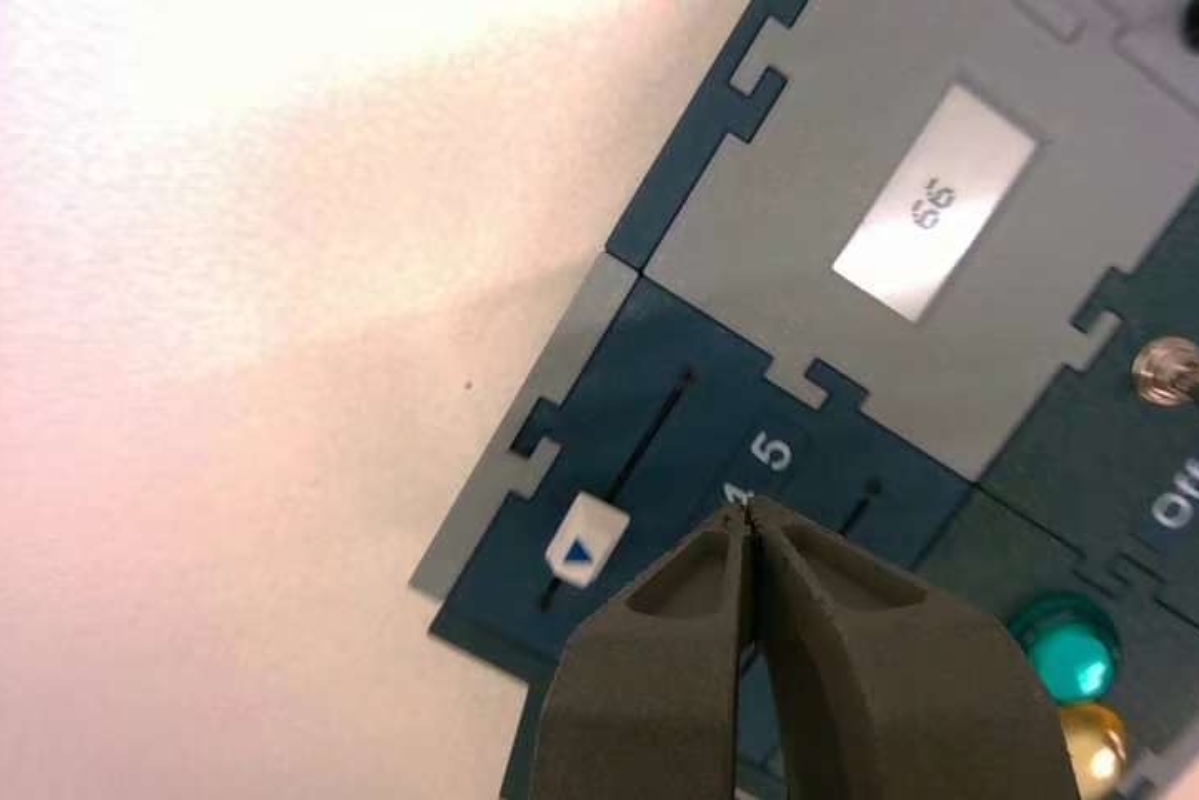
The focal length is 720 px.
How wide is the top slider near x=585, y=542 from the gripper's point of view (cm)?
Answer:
approximately 1.4 cm
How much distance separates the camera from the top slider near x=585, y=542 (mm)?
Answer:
approximately 169 mm
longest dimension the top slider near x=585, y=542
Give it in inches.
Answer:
approximately 0.9 in
